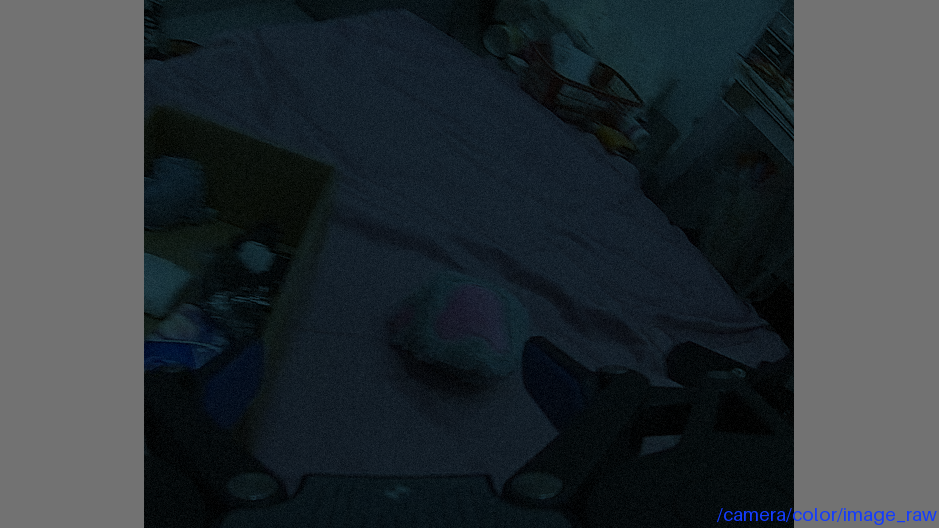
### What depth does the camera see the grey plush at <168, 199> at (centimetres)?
It's about 31.1 centimeters away.

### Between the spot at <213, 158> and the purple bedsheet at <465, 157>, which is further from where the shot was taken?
My answer is the purple bedsheet at <465, 157>.

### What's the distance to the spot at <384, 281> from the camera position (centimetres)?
It's 39.9 centimeters away.

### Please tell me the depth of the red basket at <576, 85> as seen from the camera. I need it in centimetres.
It's roughly 69.6 centimeters from the lens.

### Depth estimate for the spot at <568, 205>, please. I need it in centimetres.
Around 57.9 centimeters.

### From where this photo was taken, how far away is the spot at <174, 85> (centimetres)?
Its depth is about 41.8 centimeters.

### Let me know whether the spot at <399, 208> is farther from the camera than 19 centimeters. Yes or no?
Yes

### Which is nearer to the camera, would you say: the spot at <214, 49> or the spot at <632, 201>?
I'd say the spot at <214, 49>.

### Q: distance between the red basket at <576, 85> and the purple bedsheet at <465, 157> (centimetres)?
That's roughly 26.5 centimeters.

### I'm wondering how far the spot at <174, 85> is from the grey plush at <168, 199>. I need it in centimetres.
Best guess: 19.5 centimeters.

